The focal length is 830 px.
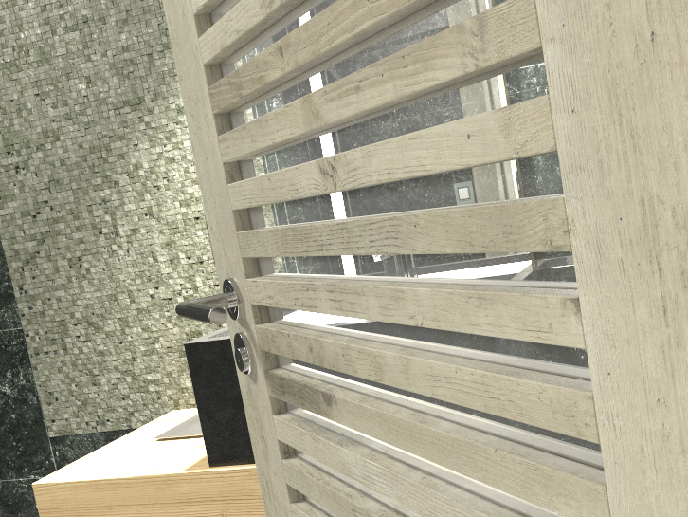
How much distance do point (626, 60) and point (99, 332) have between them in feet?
9.10

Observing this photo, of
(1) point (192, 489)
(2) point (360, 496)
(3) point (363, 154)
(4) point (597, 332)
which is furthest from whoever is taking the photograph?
(1) point (192, 489)

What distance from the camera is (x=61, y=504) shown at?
2331 millimetres

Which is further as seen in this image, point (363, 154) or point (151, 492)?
point (151, 492)

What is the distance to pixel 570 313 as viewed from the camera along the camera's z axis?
1.75ft

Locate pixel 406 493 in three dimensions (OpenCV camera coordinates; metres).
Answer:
(0.06, 0.24, 0.83)

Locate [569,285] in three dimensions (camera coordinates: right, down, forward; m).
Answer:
(0.16, 0.02, 0.56)

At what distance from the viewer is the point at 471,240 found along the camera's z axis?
630 millimetres

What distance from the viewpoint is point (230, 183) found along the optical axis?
1180 millimetres

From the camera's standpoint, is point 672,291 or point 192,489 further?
point 192,489

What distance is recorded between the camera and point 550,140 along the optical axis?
520mm

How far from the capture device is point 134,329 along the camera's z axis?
116 inches

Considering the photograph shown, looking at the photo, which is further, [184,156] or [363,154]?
[184,156]

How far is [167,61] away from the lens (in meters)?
2.77

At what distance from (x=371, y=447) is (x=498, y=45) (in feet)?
1.76

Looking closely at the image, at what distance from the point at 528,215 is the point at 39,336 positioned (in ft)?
9.28

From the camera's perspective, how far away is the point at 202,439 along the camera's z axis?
8.09 ft

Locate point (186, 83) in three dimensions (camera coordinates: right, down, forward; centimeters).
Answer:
(-22, -25, 126)

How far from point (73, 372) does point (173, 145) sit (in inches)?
35.5

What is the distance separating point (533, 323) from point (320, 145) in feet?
1.34

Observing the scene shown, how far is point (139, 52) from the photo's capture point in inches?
110

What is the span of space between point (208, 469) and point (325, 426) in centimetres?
117

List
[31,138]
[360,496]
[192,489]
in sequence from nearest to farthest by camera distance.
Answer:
[360,496] < [192,489] < [31,138]
